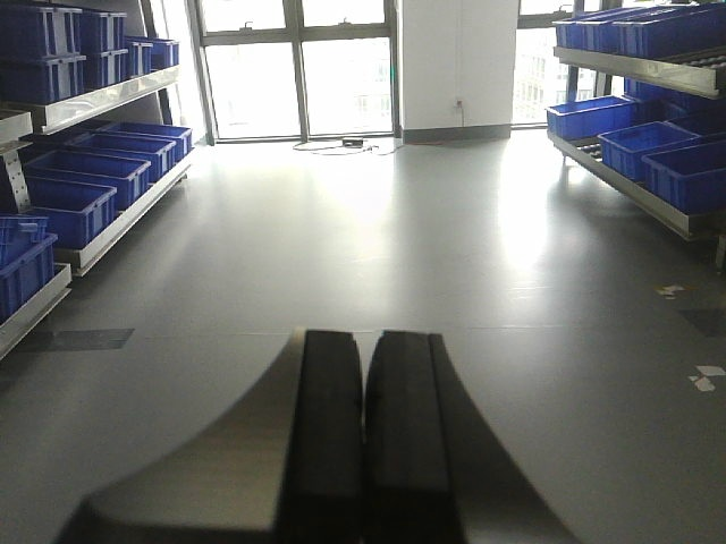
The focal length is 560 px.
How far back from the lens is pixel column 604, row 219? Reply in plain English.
It's about 256 centimetres away.
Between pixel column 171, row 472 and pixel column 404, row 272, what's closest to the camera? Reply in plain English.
Pixel column 171, row 472 is closer.
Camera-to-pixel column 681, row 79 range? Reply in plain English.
I'd estimate 199 centimetres.
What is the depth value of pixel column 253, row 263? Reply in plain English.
247 centimetres from the camera.
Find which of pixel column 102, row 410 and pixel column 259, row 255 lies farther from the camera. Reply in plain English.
The farther one is pixel column 259, row 255.
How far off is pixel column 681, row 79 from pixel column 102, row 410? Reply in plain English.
The distance is about 218 centimetres.
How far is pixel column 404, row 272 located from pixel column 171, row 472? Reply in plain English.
I'd say 222 centimetres.
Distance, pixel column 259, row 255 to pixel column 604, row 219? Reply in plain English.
My estimate is 157 centimetres.
